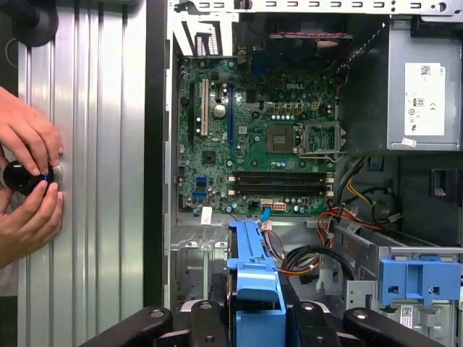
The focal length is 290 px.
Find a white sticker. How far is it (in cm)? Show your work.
Location: (425, 77)
Edge pixels: (424, 135), (425, 63)
Apparent size = √((425 - 424)² + (135 - 63)²) = 72 px
Physical size ≈ 7.8 cm
Distance = focal length · physical size / apparent size = 290 · 7.8 / 72 = 31.4 cm
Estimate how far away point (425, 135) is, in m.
0.305
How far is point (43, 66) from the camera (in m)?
0.465
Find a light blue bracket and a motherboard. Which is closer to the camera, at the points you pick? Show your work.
Light blue bracket: pixel (427, 280), depth ≈ 29.7 cm
Motherboard: pixel (259, 135), depth ≈ 44.8 cm
Depths: 29.7 < 44.8
Closer: light blue bracket
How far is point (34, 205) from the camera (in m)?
0.421
